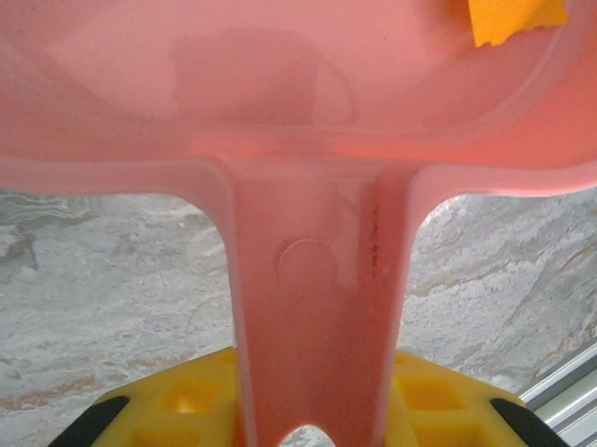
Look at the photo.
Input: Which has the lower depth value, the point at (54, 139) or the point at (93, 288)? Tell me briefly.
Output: The point at (54, 139), it seems.
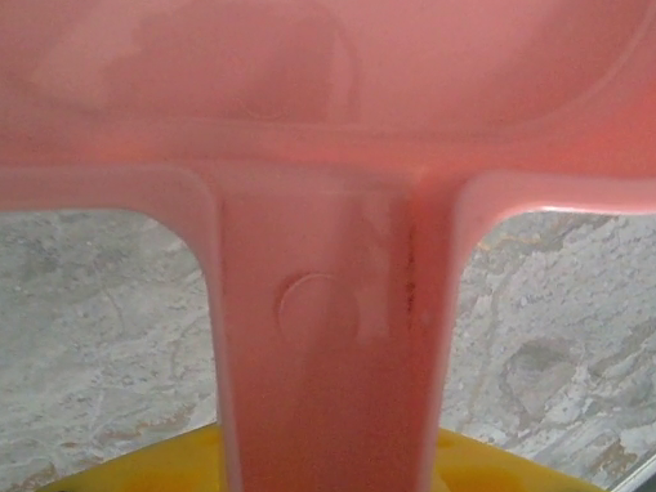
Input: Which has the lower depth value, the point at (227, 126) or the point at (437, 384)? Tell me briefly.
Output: The point at (437, 384), it seems.
